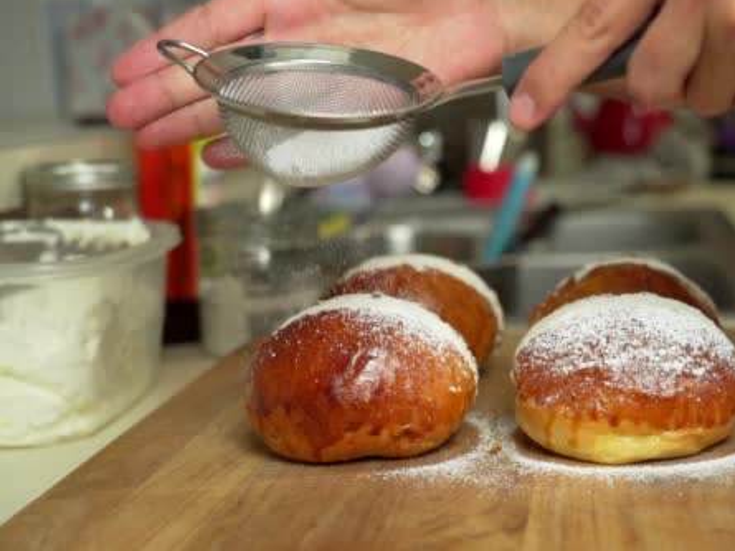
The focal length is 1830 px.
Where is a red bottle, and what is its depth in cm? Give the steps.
Position in the image: (180, 211)
Edge pixels: (162, 149), (187, 340)
Size in pixels = √((187 - 162)² + (340 - 149)²) = 193 px
Actual size ≈ 14.1 cm
Depth = focal length · actual size / size in pixels = 1830 · 14.1 / 193 = 133.7 cm
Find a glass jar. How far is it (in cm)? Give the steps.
Position in the image: (260, 271)
Edge pixels: (200, 312), (317, 230)
Size in pixels = √((317 - 200)² + (312 - 230)²) = 143 px
Actual size ≈ 9.6 cm
Depth = focal length · actual size / size in pixels = 1830 · 9.6 / 143 = 122.9 cm
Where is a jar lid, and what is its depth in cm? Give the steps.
Position in the image: (80, 175)
Edge pixels: (23, 177), (134, 175)
Size in pixels = √((134 - 23)² + (177 - 175)²) = 111 px
Actual size ≈ 7.1 cm
Depth = focal length · actual size / size in pixels = 1830 · 7.1 / 111 = 117.1 cm
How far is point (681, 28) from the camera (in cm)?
95.7
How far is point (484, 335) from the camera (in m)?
1.128
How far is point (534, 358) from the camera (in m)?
1.019
